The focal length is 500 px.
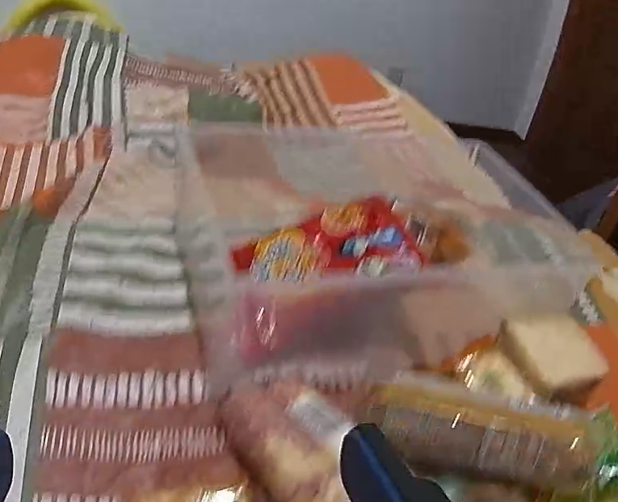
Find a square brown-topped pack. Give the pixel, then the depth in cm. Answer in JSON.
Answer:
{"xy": [553, 354], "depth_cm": 27.1}

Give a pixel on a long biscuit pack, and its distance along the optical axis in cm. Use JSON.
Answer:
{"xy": [485, 431], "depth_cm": 20.3}

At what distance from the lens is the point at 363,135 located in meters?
0.360

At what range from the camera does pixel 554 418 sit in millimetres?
202

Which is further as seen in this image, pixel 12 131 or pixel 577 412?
pixel 12 131

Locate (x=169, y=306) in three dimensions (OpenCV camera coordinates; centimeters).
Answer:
(-8.3, 3.3, 28.7)

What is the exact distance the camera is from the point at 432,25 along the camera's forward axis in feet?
6.110

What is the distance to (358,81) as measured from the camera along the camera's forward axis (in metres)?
0.791

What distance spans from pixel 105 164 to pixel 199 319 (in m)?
0.227

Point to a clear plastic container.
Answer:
[405,306]

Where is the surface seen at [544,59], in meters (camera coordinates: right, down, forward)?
(1.213, -0.938, 2.132)

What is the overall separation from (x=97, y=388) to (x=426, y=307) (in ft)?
0.574

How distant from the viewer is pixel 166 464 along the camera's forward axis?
0.208 m

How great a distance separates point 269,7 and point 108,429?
1647 millimetres

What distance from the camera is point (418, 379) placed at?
0.228 metres

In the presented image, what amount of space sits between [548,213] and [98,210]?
1.111 ft

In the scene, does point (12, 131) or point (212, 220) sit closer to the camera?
point (212, 220)

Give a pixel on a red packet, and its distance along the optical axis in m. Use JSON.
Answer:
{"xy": [330, 244], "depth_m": 0.296}

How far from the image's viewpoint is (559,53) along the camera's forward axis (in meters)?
2.040

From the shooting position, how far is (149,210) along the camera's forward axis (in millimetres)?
370

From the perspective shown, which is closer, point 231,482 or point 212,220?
point 231,482
